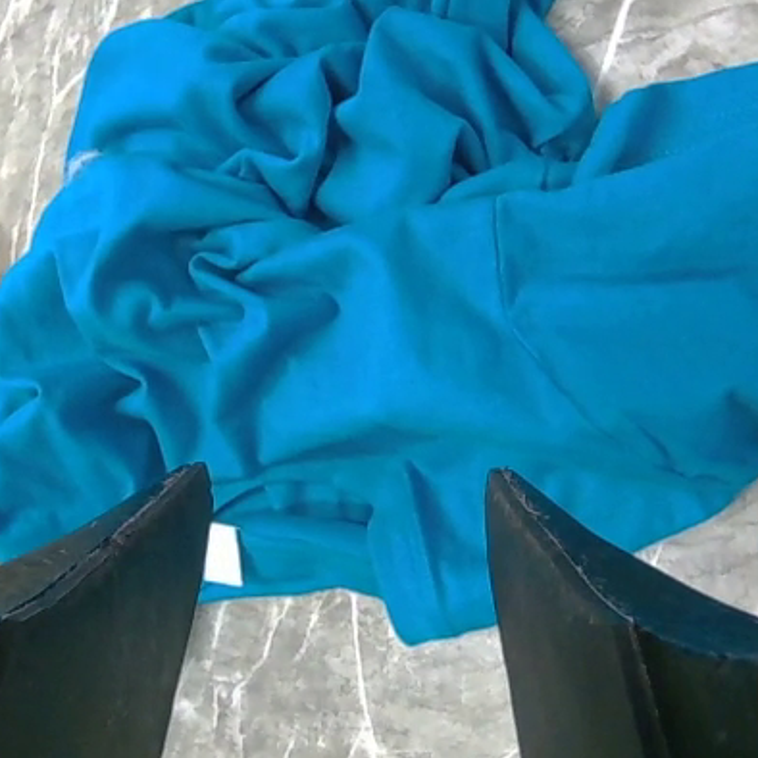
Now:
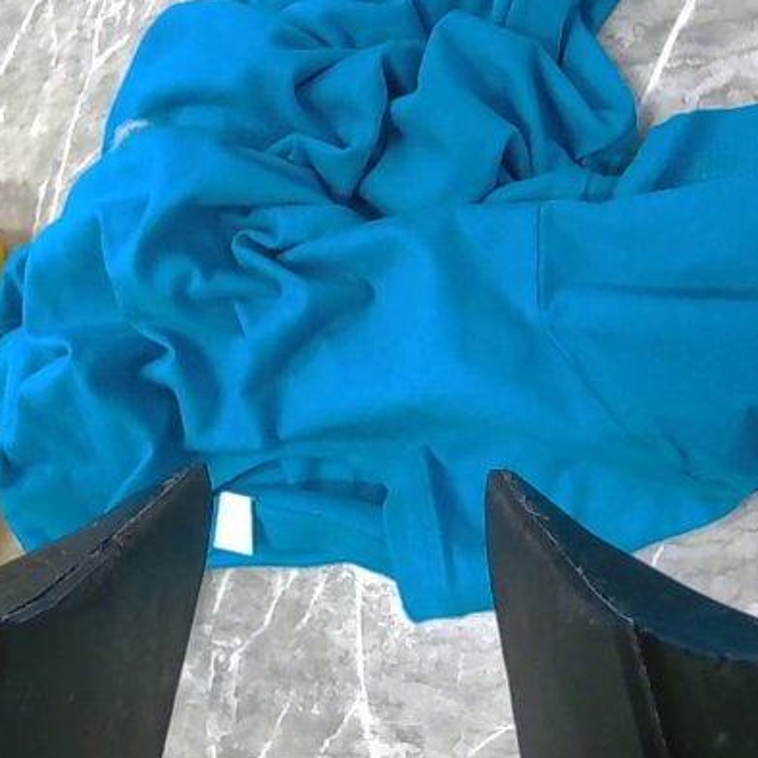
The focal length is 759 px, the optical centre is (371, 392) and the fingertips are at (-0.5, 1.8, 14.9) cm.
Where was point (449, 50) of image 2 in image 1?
[389, 49]
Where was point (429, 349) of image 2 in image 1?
[392, 359]
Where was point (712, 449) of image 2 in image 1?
[694, 441]
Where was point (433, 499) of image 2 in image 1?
[418, 515]
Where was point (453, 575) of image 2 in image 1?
[443, 594]
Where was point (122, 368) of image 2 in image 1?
[96, 404]
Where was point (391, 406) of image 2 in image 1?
[360, 422]
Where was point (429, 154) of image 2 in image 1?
[380, 157]
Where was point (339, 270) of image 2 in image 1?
[298, 285]
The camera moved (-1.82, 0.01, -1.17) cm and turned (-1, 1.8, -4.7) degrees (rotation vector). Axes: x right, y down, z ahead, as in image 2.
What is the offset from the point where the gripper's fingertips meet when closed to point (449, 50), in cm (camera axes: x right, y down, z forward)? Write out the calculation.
In image 1: (389, 49)
Lens distortion: small
Corrected for the turn = (389, 49) rotated by (1, -1.8, 4.7) degrees = (394, 35)
Parallax in x = 394 − 449 = -55 px
Pixels from centre = 394 − 371 = 23 px
Depth = (focal length × move right − pixels from centre × move ahead) ÷ parallax = (759 × (-1.82) − 23 × (-1.17)) ÷ (-55) = (-1381.38 − (-26.91)) ÷ (-55) = -1354.47 ÷ (-55) = 24.6 cm
Right of the camera = (x − centre x) × depth ÷ focal length = (449 − 371) × 24.6 ÷ 759 = 2.5 cm
Down from the camera = (y − centre y) × depth ÷ focal length = (50 − 392) × 24.6 ÷ 759 = -11.1 cm
From the fingertips = (right, down, depth) − fingertips = (2.5, -11.1, 24.6) − (-0.5, 1.8, 14.9) = (3.0, -12.9, 9.7) cm
If I closed now, would that point be between the fingertips? no
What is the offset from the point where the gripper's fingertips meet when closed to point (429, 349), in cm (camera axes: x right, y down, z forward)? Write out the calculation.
In image 1: (392, 359)
Lens distortion: small
Corrected for the turn = (392, 359) rotated by (1, -1.8, 4.7) degrees = (371, 347)
Parallax in x = 371 − 429 = -58 px
Pixels from centre = 371 − 371 = 0 px
Depth = (focal length × move right − pixels from centre × move ahead) ÷ parallax = (759 × (-1.82) − 0 × (-1.17)) ÷ (-58) = (-1381.38 − 0) ÷ (-58) = -1381.38 ÷ (-58) = 23.8 cm
Right of the camera = (x − centre x) × depth ÷ focal length = (429 − 371) × 23.8 ÷ 759 = 1.8 cm
Down from the camera = (y − centre y) × depth ÷ focal length = (349 − 392) × 23.8 ÷ 759 = -1.3 cm
From the fingertips = (right, down, depth) − fingertips = (1.8, -1.3, 23.8) − (-0.5, 1.8, 14.9) = (2.3, -3.1, 8.9) cm
If I closed now, would that point be between the fingertips? no
